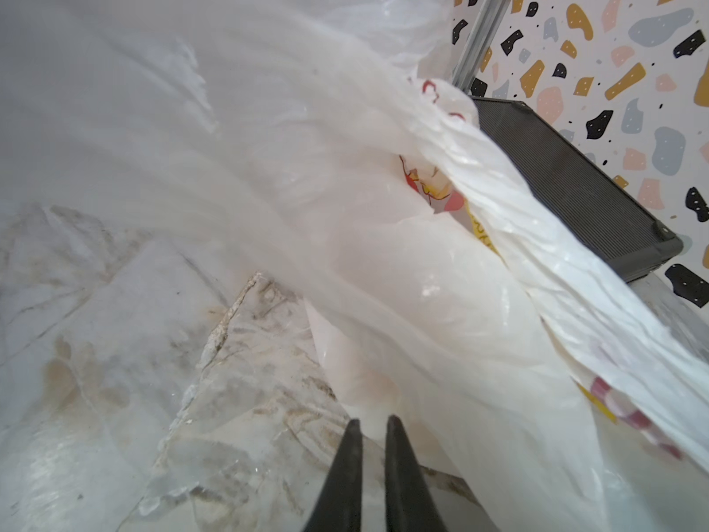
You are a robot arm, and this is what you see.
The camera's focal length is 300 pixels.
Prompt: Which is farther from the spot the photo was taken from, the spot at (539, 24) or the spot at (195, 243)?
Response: spot at (539, 24)

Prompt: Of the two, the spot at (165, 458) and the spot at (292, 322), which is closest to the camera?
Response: spot at (165, 458)

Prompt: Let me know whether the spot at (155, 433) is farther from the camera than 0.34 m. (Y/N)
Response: N

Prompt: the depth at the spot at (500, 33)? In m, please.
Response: 0.558

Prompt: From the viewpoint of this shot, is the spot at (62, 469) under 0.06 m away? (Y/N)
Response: N

